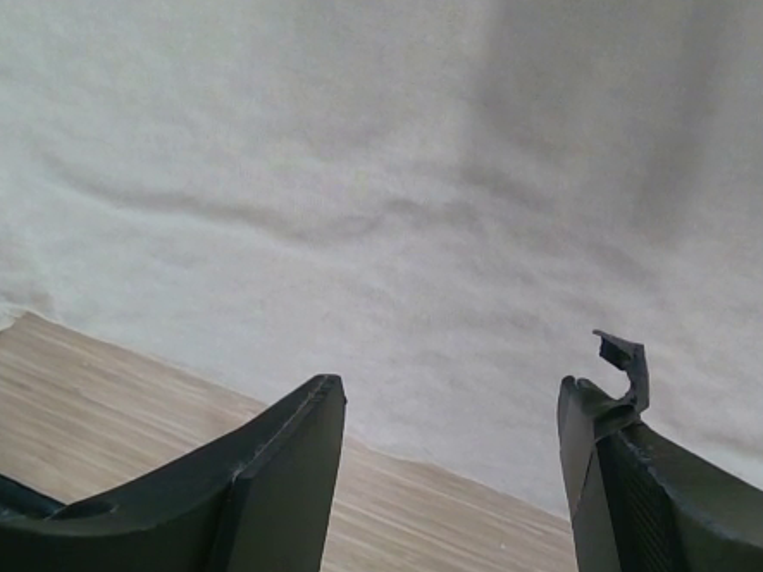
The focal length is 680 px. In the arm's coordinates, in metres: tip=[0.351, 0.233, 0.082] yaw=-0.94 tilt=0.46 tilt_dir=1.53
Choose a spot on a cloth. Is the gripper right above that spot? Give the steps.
Cloth: at (398, 143)
Going straight down, the gripper lands at: (531, 255)
Error right in the picture ≈ -0.041 m
Error up in the picture ≈ 0.029 m
Picture right, in the arm's axes = (cos(yaw), sin(yaw)) = (cos(-0.94), sin(-0.94)) = (0.590, -0.808)
Picture up, in the arm's axes = (-sin(yaw), cos(yaw)) = (0.808, 0.590)
Move = error right × picture right + error up × picture up = -0.041 × (0.590, -0.808) + 0.029 × (0.808, 0.590) = (-0.001, 0.050) m
Target = tip + move = (0.351, 0.233) + (-0.001, 0.050) = (0.350, 0.283) m
Length of the move = √((-0.001)² + 0.050²) = 0.050 m
Lined up (within 0.02 m)? 0.050 ≥ 0.02, so no
